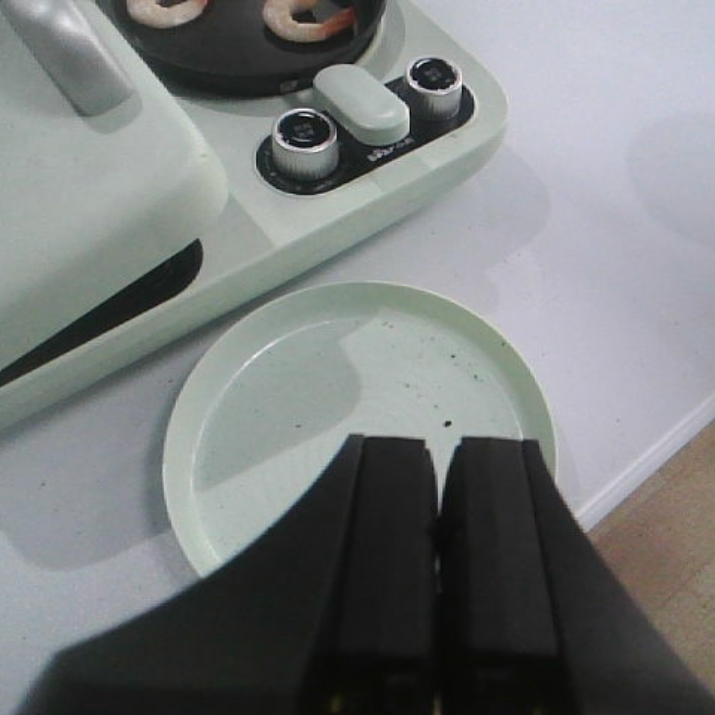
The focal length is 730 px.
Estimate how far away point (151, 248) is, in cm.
29.8
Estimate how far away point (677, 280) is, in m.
0.45
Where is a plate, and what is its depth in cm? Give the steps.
Position in the image: (334, 361)
Edge pixels: (164, 458), (517, 353)
Apparent size = √((517 - 164)² + (458 - 353)²) = 368 px
Physical size ≈ 18.0 cm
Distance from the camera = focal length × physical size / apparent size = 730 × 18.0 / 368 = 35.7 cm
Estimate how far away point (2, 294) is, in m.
0.27
